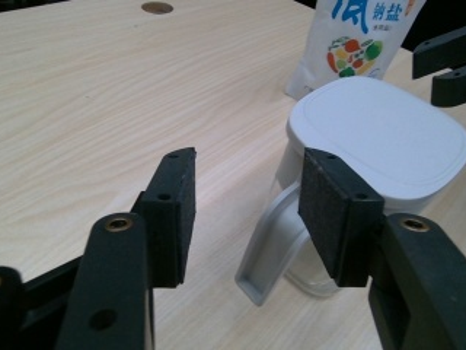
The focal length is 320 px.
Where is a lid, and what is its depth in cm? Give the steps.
Location: (360, 120)
Endpoints: (309, 94), (449, 180)
Apparent size = √((449 − 309)² + (180 − 94)²) = 164 px
Actual size ≈ 7.4 cm
Distance from the camera = focal length × actual size ÷ apparent size = 320 × 7.4 ÷ 164 = 14.4 cm
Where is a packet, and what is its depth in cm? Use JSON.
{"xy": [360, 28], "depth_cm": 28.6}
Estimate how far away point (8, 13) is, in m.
0.419
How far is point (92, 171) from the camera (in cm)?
25.8
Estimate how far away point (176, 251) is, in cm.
8.3
